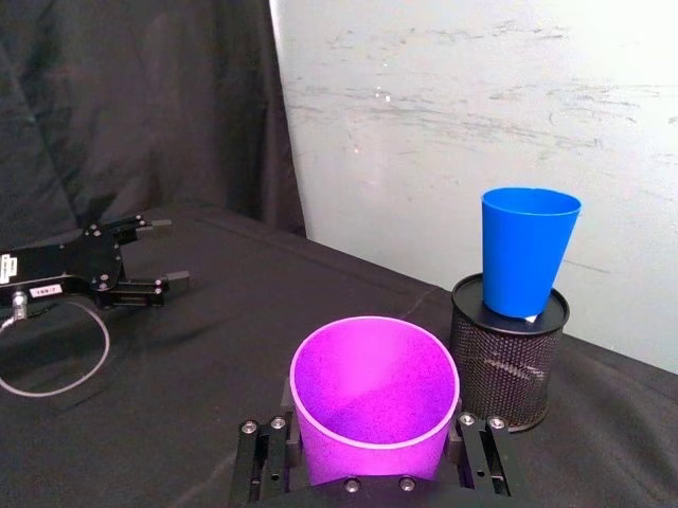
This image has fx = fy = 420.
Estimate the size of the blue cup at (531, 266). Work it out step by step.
Actual span: about 9.5 cm
Edges: (531, 188), (531, 315)
Span in the image = 315 - 188 = 127 px
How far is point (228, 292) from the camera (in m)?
0.53
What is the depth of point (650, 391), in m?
0.35
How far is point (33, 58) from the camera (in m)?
0.66
